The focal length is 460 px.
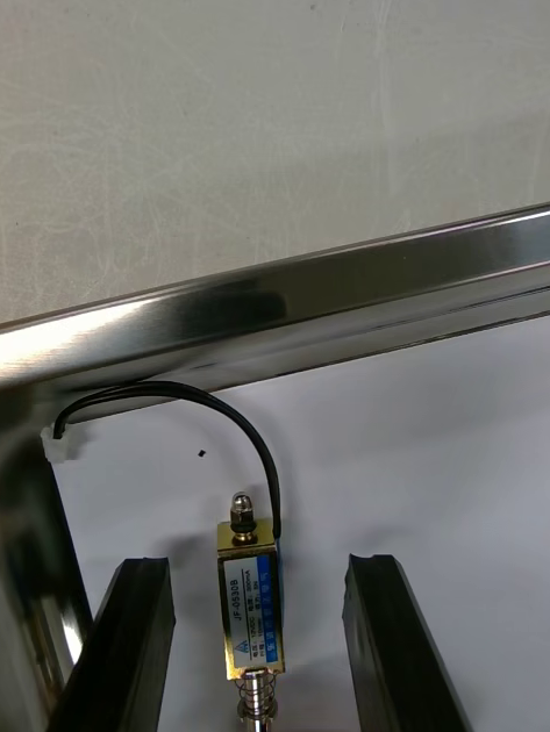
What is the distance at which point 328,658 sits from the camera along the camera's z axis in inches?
4.67

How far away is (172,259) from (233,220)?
1.8 centimetres

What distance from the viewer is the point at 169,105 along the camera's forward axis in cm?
10.8

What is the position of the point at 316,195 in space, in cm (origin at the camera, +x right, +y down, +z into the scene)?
(1.0, -4.2, 11.3)

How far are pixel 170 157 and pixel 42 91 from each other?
0.034 metres

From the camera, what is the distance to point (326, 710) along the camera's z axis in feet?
0.392

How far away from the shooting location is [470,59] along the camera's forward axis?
115mm

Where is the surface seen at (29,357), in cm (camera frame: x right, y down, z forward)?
(-4.3, -0.2, 7.9)

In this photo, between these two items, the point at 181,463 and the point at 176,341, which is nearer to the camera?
the point at 176,341

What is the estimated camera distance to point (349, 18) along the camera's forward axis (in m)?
0.111

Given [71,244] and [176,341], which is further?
[71,244]

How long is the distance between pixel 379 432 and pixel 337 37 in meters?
0.099

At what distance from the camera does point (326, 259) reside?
83 millimetres

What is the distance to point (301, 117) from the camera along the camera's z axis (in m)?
0.111

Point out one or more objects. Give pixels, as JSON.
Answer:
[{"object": "short black wire", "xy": [169, 393]}]

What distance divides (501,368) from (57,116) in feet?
0.414

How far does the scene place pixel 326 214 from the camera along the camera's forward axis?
0.113m
